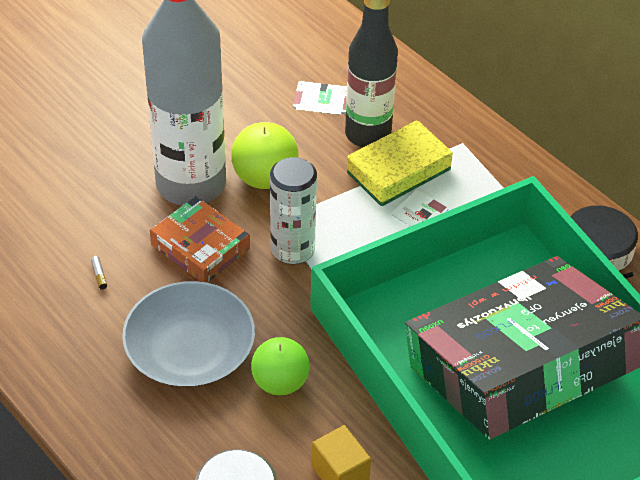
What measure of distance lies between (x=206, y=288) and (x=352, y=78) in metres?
0.326

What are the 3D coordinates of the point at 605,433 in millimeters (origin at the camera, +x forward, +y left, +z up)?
(1542, -307, -208)

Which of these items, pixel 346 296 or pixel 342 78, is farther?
pixel 342 78

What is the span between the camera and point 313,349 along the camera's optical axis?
161.4 cm

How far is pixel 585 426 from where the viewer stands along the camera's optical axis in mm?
1547

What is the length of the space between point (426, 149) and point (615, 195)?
22.51 inches

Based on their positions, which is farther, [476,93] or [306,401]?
[476,93]

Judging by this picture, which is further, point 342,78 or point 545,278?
point 342,78

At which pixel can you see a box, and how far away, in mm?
(524,345), 1495 mm

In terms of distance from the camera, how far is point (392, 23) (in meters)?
2.492

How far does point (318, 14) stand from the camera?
6.555 ft

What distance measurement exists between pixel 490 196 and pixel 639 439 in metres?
0.329

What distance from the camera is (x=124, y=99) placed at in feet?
6.158

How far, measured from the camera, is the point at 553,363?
1.469 metres

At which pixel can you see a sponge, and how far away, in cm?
(399, 163), 176.4 cm

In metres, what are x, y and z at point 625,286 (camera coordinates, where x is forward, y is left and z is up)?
(1.584, -0.338, -0.051)

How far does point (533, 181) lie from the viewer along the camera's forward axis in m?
1.687

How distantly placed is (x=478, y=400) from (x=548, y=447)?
0.124 m

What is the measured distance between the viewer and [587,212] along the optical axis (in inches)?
67.34
